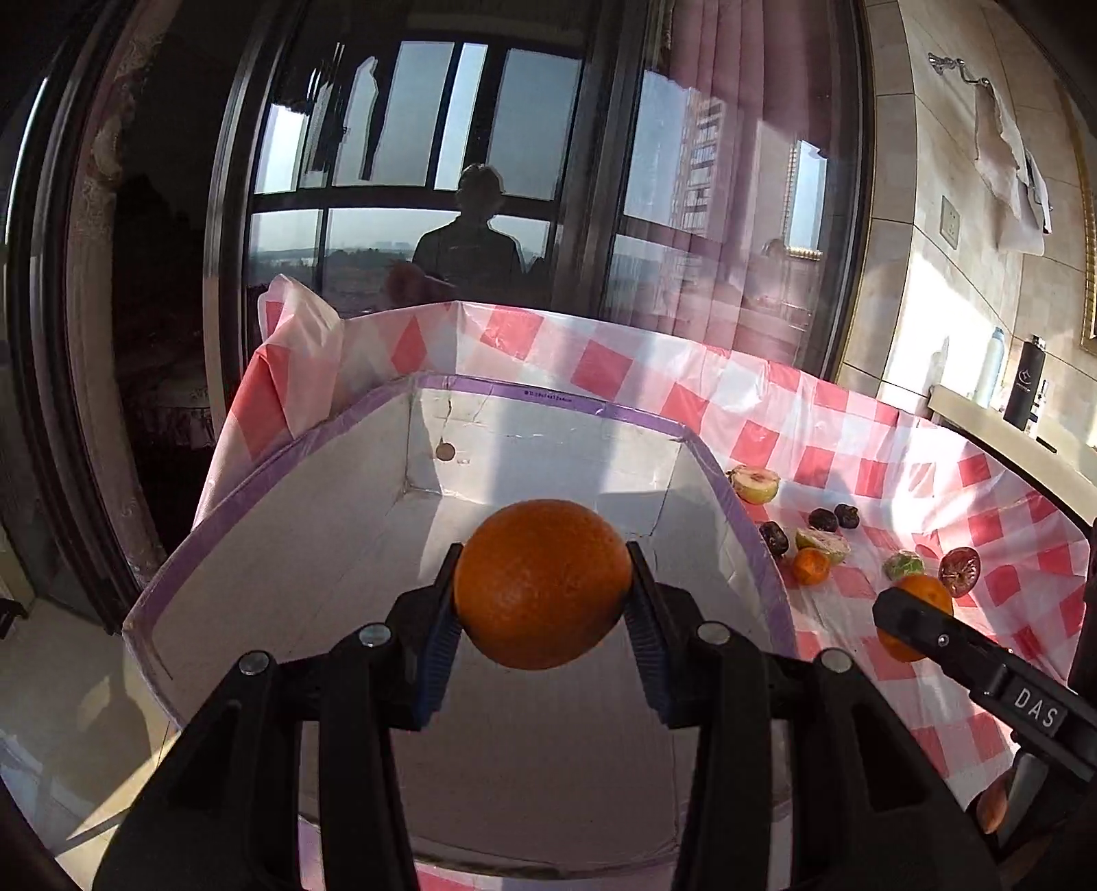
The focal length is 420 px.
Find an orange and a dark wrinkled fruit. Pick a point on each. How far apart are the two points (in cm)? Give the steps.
Orange: pixel (542, 576), depth ≈ 9.0 cm
Dark wrinkled fruit: pixel (821, 518), depth ≈ 42.2 cm
Difference in the image plane ≈ 33.0 cm
Depth difference = 42.2 − 9.0 = 33.2 cm
Straight-line distance = √(difference in the image plane² + depth difference²) = √(33.0² + 33.2²) = 46.8 cm
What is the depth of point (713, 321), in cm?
72.4
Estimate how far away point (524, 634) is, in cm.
8.8
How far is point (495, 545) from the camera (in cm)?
9.4
